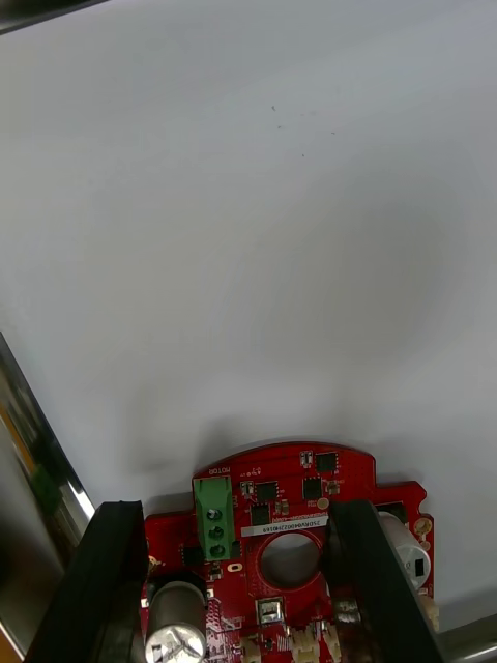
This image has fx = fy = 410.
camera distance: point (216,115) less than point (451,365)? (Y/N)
Y
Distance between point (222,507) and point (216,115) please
Approx. 3.7 inches
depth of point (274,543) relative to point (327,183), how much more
Approx. 0.9 inches
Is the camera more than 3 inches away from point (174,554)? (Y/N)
Y
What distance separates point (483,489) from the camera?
Approx. 5.1 inches
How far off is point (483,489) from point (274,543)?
Approx. 2.7 inches
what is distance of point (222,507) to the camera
Approx. 4.0 inches
